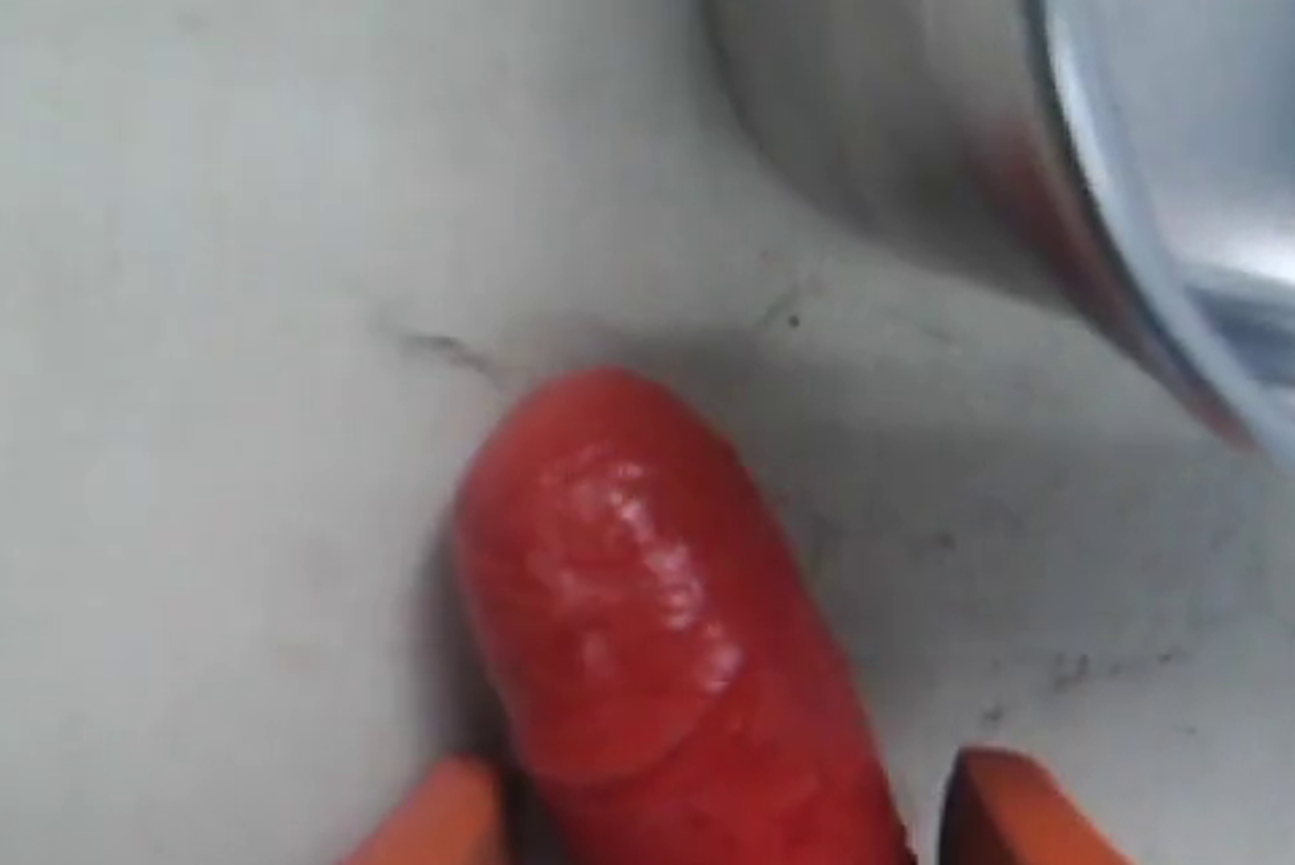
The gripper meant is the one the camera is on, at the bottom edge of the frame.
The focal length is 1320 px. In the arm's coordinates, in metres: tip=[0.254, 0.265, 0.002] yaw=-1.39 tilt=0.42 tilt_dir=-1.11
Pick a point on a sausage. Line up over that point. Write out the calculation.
Sausage: pixel (698, 766)
Spot straight below the gripper: (740, 848)
Error right in the picture ≈ -0.010 m
Error up in the picture ≈ 0.016 m
Picture right, in the arm's axes = (cos(yaw), sin(yaw)) = (cos(-1.39), sin(-1.39)) = (0.180, -0.984)
Picture up, in the arm's axes = (-sin(yaw), cos(yaw)) = (0.984, 0.180)
Move = error right × picture right + error up × picture up = -0.010 × (0.180, -0.984) + 0.016 × (0.984, 0.180) = (0.014, 0.013) m
Target = tip + move = (0.254, 0.265) + (0.014, 0.013) = (0.268, 0.278) m
Distance to move = √(0.014² + 0.013²) = 0.019 m
Already lined up (within 0.02 m)? 0.019 < 0.02, so yes
